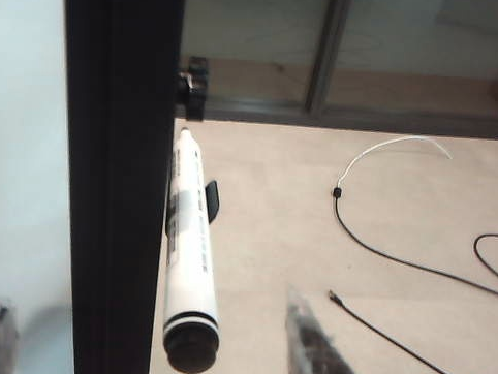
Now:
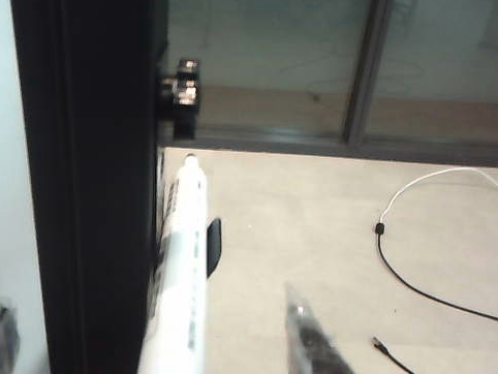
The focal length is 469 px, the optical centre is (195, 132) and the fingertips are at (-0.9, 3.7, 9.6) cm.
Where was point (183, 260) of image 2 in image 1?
[192, 212]
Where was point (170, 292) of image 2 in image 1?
[185, 234]
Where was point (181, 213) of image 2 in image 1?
[184, 176]
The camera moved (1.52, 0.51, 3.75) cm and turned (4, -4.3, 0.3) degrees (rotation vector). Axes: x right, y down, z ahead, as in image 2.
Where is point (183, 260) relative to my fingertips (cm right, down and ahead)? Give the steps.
In image 1: (192, 212)
Lens distortion: small
With the camera's turn undone = (192, 212) rotated by (-4, 4.3, -0.3) degrees = (228, 246)
Shift in x = 228 - 183 = 45 px
Pixels from centre = 228 - 195 = 33 px
Depth = (focal length × move right - pixels from centre × move ahead) / shift = (469 × 1.52 - 33 × 3.75) / 45 = (712.88 - 123.75) / 45 = 589.13 / 45 = 13.1 cm
Right of the camera = (x - centre x) × depth / focal length = (183 - 195) × 13.1 / 469 = -0.3 cm
Down from the camera = (y - centre y) × depth / focal length = (260 - 132) × 13.1 / 469 = 3.6 cm
Offset = (right, down, depth) - fingertips = (-0.3, 3.6, 13.1) - (-0.9, 3.7, 9.6) = (0.6, -0.1, 3.5) cm
Between the fingers? no
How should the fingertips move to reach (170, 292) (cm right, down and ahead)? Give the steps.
In image 1: (185, 234)
Lens distortion: small
With the camera's turn undone = (185, 234) rotated by (-4, 4.3, -0.3) degrees = (221, 269)
Shift in x = 221 - 170 = 51 px
Pixels from centre = 221 - 195 = 26 px
Depth = (focal length × move right - pixels from centre × move ahead) / shift = (469 × 1.52 - 26 × 3.75) / 51 = (712.88 - 97.5) / 51 = 615.38 / 51 = 12.1 cm
Right of the camera = (x - centre x) × depth / focal length = (170 - 195) × 12.1 / 469 = -0.6 cm
Down from the camera = (y - centre y) × depth / focal length = (292 - 132) × 12.1 / 469 = 4.1 cm
Offset = (right, down, depth) - fingertips = (-0.6, 4.1, 12.1) - (-0.9, 3.7, 9.6) = (0.3, 0.4, 2.5) cm
Between the fingers? no
